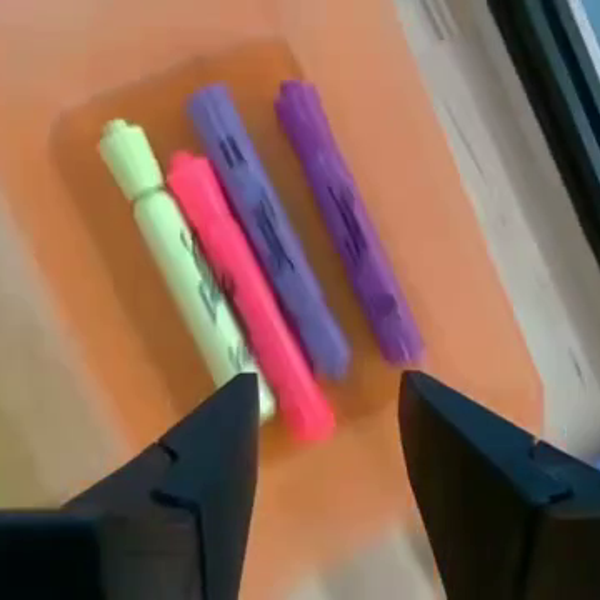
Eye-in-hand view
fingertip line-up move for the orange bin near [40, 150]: 102 mm to the left / 38 mm up
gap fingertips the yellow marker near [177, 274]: 103 mm
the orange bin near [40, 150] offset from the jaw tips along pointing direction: 116 mm
